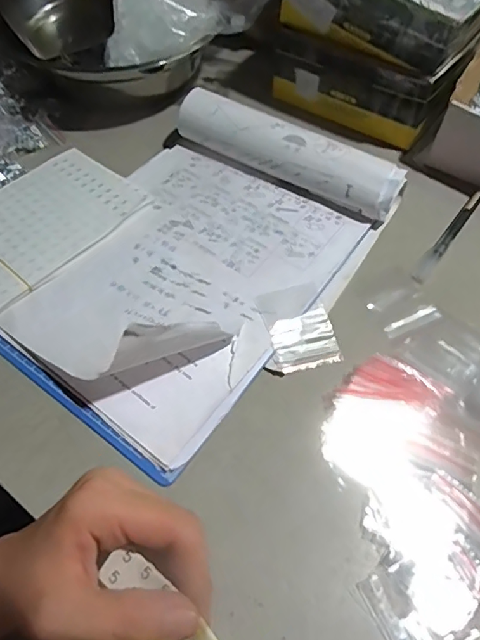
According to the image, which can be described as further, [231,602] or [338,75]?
[338,75]

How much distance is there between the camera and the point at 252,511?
0.316 meters

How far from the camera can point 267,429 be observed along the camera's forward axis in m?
0.343

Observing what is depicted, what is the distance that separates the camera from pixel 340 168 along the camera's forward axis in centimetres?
43.4

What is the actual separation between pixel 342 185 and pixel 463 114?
145 millimetres

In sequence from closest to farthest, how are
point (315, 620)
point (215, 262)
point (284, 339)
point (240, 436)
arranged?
point (315, 620)
point (240, 436)
point (284, 339)
point (215, 262)

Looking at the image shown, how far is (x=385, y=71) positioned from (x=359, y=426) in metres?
0.341

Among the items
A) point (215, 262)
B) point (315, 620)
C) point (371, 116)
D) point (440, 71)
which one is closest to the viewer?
point (315, 620)

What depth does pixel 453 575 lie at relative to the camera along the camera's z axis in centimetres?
30.0

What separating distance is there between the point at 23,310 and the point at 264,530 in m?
0.247

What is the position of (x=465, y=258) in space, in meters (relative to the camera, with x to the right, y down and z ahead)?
(0.195, -0.053, 0.438)

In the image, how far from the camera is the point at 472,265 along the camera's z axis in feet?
1.426

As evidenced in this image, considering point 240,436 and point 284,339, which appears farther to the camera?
point 284,339

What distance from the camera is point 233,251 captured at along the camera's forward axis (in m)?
0.426

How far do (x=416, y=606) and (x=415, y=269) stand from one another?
0.830ft

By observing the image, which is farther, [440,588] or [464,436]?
[464,436]

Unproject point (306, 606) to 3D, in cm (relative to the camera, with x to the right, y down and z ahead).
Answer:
(3.7, 16.3, 28.5)

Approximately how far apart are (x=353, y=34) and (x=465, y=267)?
0.248 metres

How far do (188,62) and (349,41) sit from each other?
0.183m

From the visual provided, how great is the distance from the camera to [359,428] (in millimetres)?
344

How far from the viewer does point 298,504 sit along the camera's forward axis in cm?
31.8

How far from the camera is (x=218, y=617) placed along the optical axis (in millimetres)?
283

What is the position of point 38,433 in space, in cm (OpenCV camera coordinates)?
(-14.1, 7.9, 33.7)
